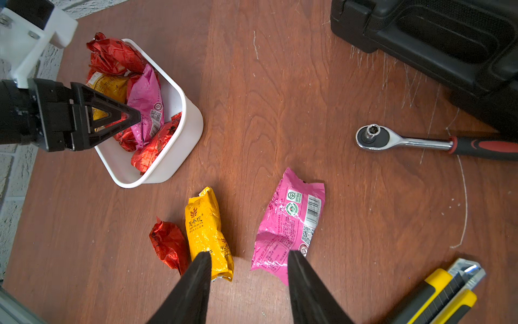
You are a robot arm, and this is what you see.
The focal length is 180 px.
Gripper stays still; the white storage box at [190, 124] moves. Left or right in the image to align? right
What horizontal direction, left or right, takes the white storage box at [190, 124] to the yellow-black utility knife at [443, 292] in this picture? right
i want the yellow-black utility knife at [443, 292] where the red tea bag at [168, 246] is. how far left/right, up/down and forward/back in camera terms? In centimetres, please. 28.5 centimeters to the left / 0.5 centimeters up / 7.6 centimeters forward
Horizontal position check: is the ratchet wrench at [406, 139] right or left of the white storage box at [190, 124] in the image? right
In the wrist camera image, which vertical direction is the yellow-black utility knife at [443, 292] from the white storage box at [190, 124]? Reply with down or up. down
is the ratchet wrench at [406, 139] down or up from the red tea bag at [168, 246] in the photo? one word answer up
